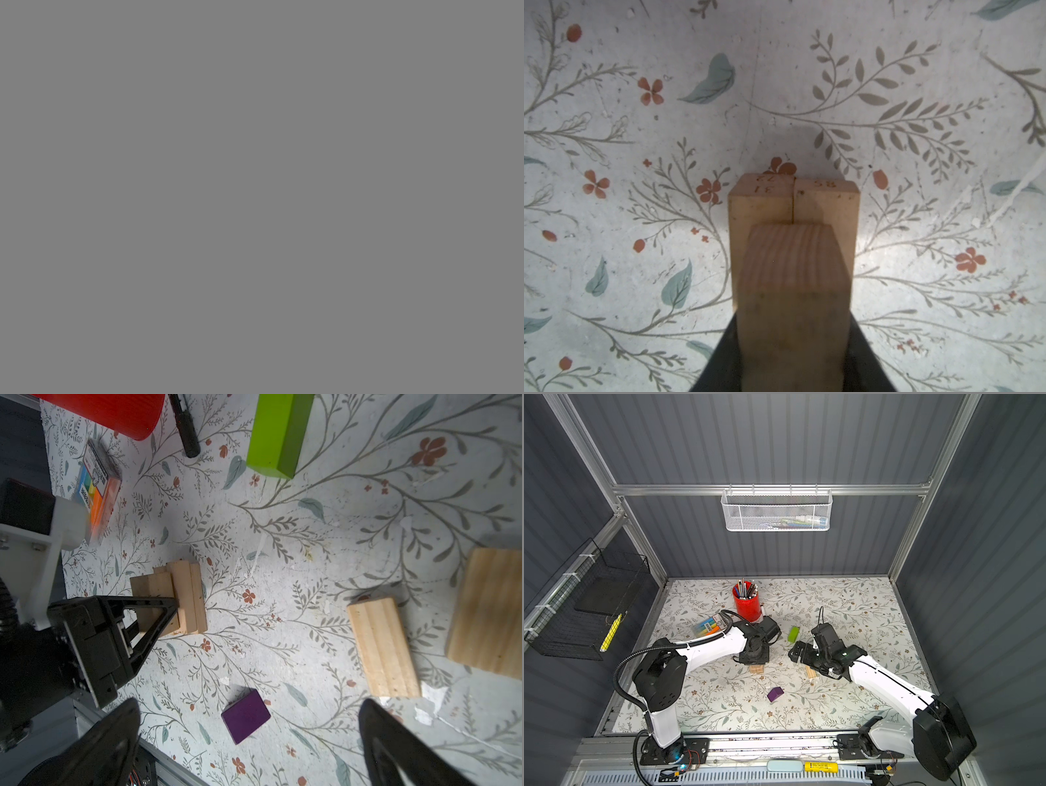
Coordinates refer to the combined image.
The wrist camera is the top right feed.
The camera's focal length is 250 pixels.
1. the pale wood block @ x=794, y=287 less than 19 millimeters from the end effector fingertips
nope
